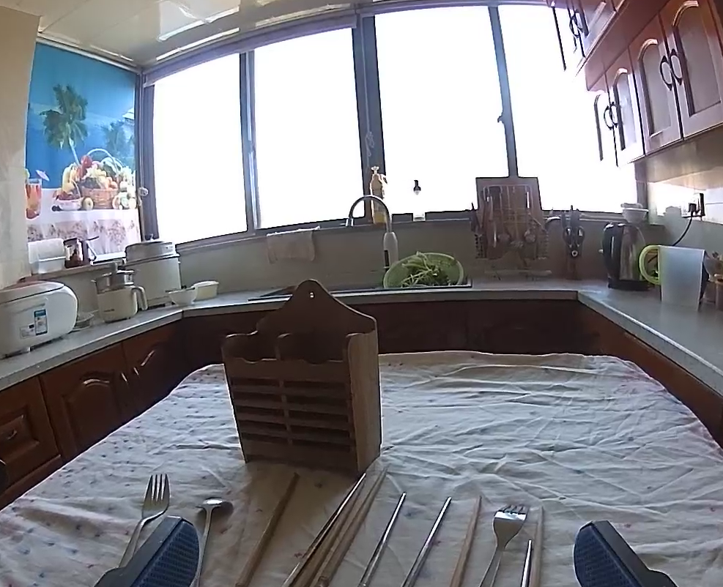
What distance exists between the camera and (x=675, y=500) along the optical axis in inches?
11.38

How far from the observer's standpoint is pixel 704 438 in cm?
38.6

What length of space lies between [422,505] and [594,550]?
29.1cm

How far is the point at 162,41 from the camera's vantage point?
2.176 metres

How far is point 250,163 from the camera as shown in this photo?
91.65 inches

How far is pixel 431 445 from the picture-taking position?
463 mm

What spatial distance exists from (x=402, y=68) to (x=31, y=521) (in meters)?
2.320

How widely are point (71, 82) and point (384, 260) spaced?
1891 millimetres

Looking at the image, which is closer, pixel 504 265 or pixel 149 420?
pixel 149 420

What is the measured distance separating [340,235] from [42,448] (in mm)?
1493

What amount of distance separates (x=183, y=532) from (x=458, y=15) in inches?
99.31

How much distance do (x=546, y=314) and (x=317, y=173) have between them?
140.0cm

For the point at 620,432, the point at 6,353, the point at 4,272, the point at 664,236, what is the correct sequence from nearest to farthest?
1. the point at 620,432
2. the point at 6,353
3. the point at 4,272
4. the point at 664,236

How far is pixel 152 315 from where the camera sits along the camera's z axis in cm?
159.1

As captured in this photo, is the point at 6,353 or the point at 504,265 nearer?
the point at 6,353

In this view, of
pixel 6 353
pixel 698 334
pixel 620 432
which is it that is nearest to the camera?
pixel 620 432

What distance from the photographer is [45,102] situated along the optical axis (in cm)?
164.1

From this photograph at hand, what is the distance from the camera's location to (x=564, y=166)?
6.436ft

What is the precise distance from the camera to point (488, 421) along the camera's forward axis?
1.668ft

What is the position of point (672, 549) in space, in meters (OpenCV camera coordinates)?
(0.229, 0.173, 0.230)

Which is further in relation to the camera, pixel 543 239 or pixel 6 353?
pixel 543 239

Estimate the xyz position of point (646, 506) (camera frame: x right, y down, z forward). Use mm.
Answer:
(240, 166, 290)

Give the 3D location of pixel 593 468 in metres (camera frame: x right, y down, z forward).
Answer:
(0.225, 0.160, 0.370)
